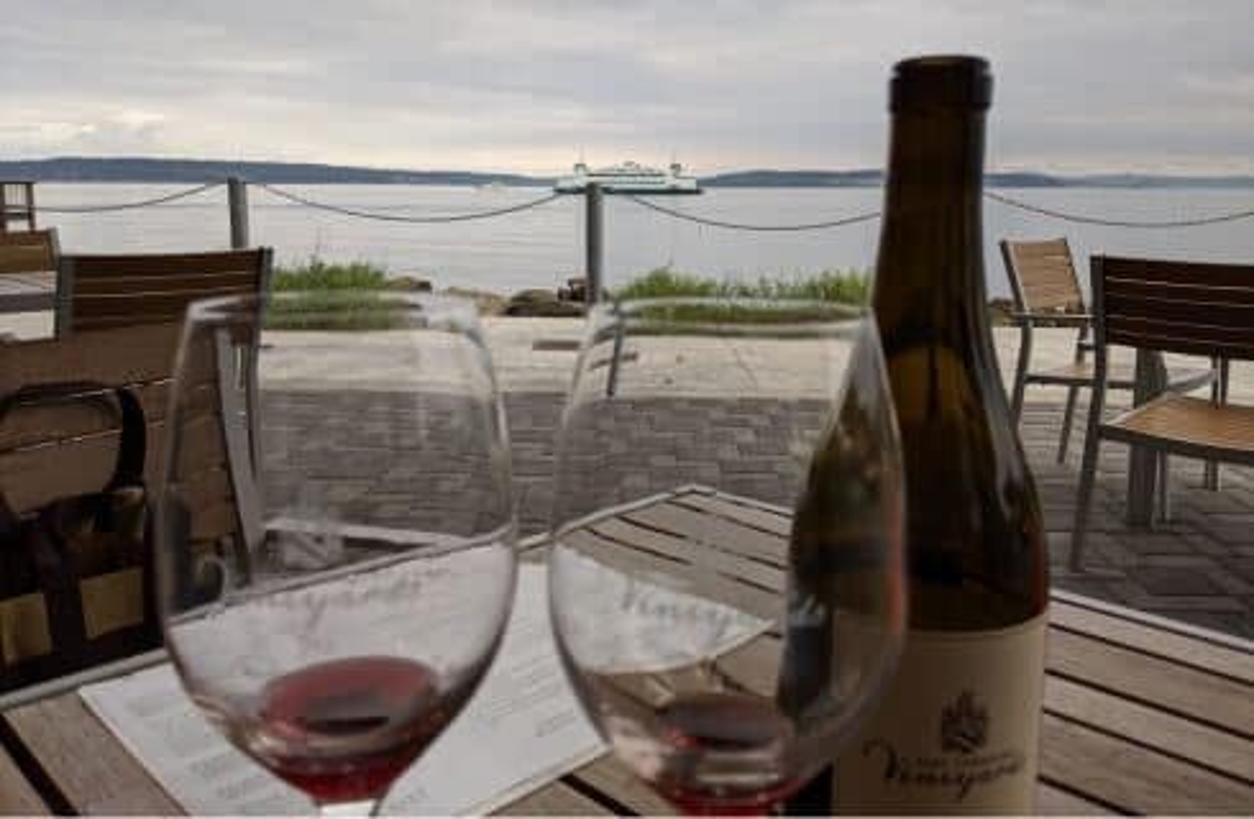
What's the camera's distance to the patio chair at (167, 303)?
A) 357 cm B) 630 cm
A

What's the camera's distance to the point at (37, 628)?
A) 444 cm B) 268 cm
B

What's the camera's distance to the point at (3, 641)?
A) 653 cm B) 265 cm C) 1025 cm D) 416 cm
B

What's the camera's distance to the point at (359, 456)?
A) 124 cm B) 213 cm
B

